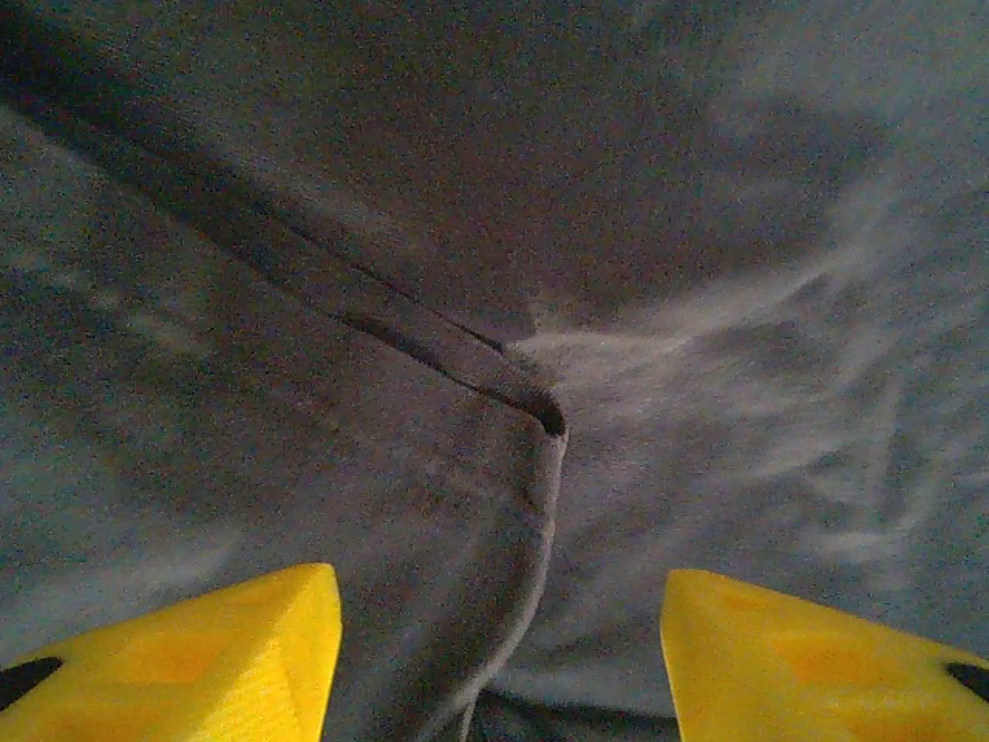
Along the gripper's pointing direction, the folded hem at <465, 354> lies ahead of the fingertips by 6.0 centimetres.
